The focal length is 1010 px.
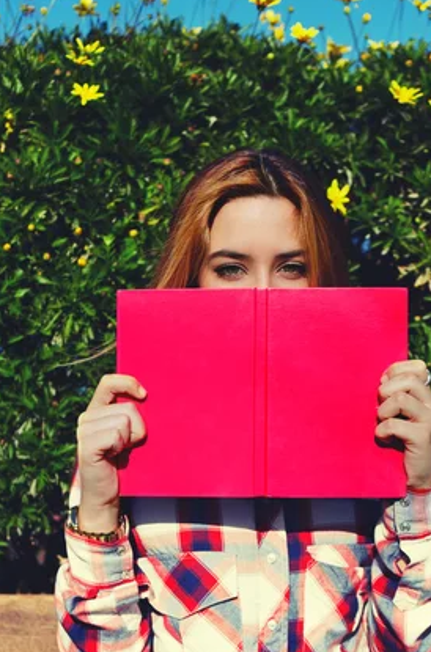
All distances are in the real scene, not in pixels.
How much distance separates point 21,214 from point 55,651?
98 centimetres

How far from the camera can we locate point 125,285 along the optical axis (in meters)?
2.29

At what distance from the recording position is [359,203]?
239 centimetres

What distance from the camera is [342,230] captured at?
2.17 m

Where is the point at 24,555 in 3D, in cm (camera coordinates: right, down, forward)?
(-47, 56, 249)

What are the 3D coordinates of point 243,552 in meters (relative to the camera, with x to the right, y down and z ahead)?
(0.05, 0.40, 1.77)

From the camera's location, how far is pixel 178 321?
5.08 feet

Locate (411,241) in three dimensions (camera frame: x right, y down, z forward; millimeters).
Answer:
(455, -197, 2345)

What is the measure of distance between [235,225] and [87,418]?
0.49 m

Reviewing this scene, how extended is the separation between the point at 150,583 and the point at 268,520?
0.24 meters

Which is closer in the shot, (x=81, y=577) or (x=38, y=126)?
(x=81, y=577)

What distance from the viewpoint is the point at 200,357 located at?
5.10 ft

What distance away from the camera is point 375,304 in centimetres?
153

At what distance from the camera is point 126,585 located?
171cm

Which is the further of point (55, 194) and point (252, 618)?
point (55, 194)

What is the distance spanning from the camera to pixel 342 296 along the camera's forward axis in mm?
1527

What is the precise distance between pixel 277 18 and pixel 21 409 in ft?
4.30

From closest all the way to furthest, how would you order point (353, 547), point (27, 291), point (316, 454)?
point (316, 454) → point (353, 547) → point (27, 291)

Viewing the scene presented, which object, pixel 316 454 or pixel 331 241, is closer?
pixel 316 454

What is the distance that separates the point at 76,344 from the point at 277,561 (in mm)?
763

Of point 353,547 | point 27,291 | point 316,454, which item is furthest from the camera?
point 27,291

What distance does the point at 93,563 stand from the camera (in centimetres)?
168

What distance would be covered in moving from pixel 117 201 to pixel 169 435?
3.00ft
